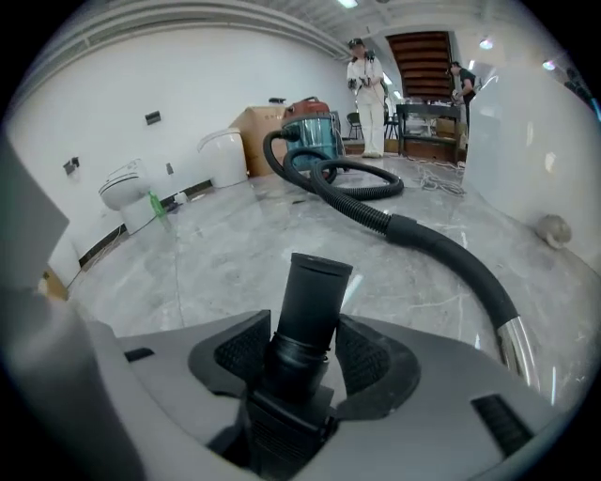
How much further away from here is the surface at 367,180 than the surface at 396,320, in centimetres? 46.8 cm
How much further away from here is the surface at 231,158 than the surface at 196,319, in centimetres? 89.5 cm
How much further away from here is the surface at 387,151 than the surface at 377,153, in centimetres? 81.8 cm
